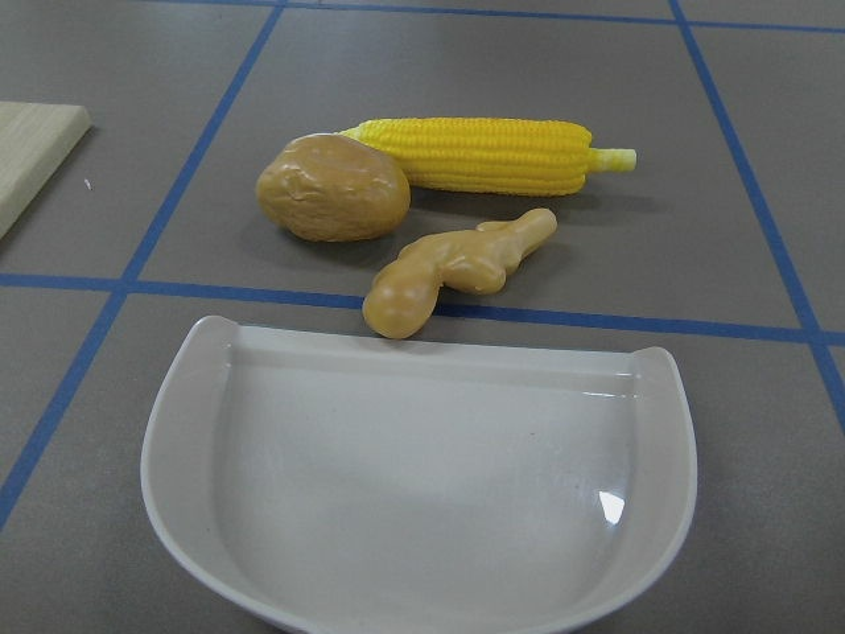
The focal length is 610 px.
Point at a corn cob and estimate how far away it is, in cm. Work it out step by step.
Position in the image: (523, 157)
Edge pixels: (485, 192), (489, 118)
Size in the image = √((489 - 485)² + (192 - 118)²) = 74 px
Actual size ≈ 4.6 cm
Depth = focal length × actual size / size in the image = 610 × 4.6 / 74 = 37.9 cm
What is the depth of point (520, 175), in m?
0.39
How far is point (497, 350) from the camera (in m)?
0.33
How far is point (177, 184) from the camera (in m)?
0.43
